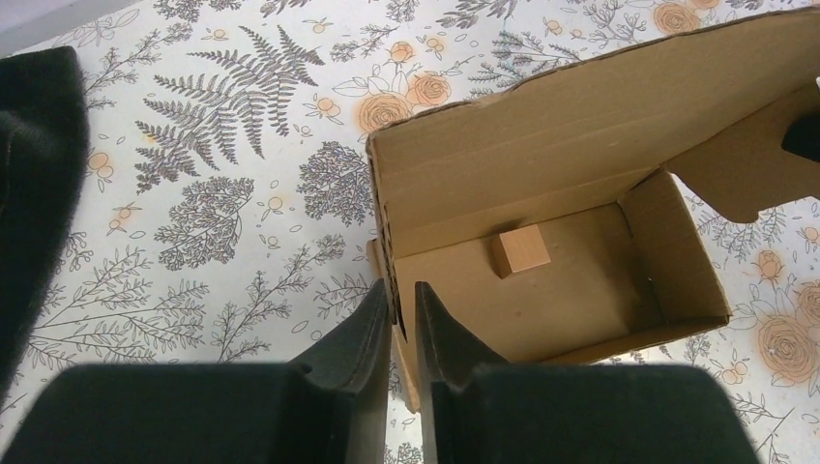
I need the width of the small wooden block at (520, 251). Approximately 33 millimeters.
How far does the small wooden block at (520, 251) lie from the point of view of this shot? Approximately 250 millimeters.
